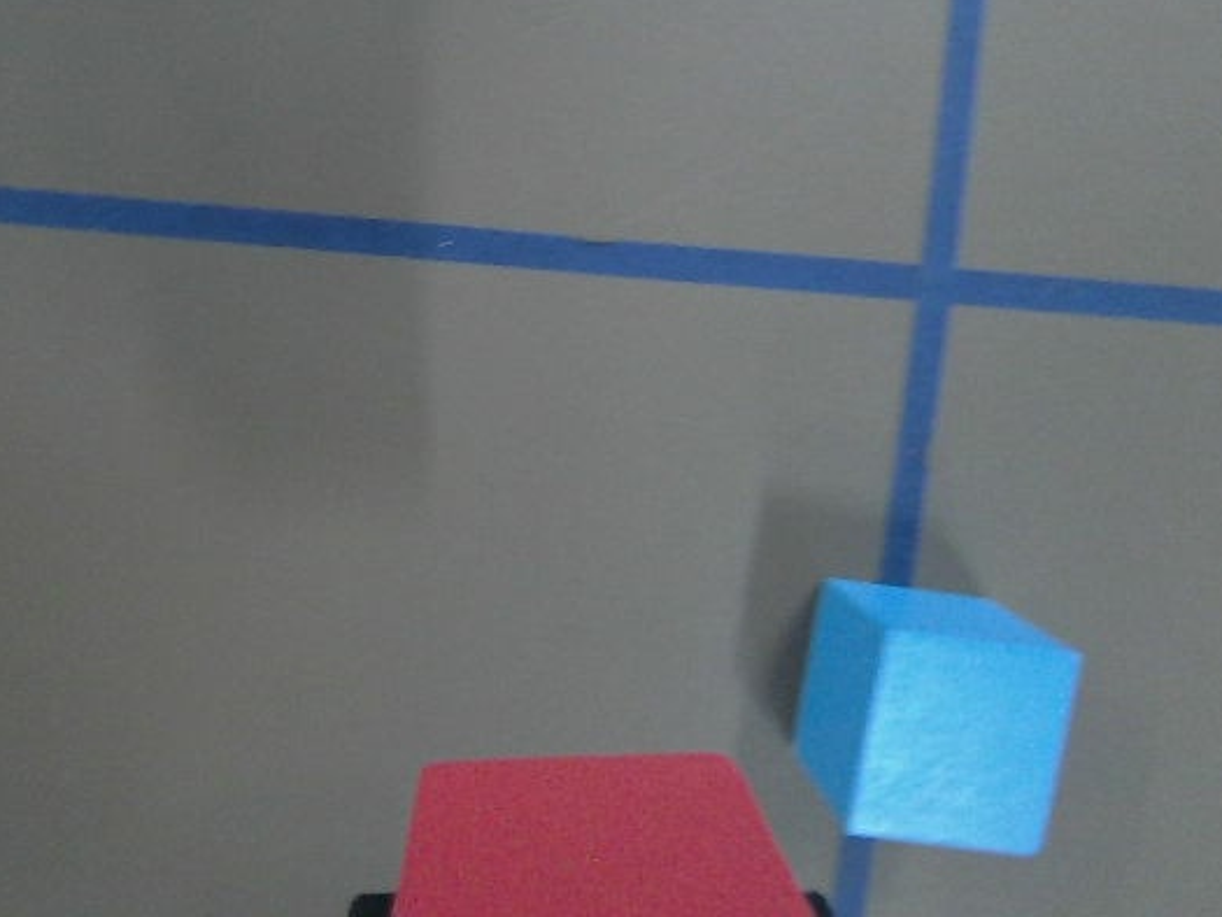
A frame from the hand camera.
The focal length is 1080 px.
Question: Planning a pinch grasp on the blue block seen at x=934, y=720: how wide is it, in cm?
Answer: My estimate is 6.4 cm.

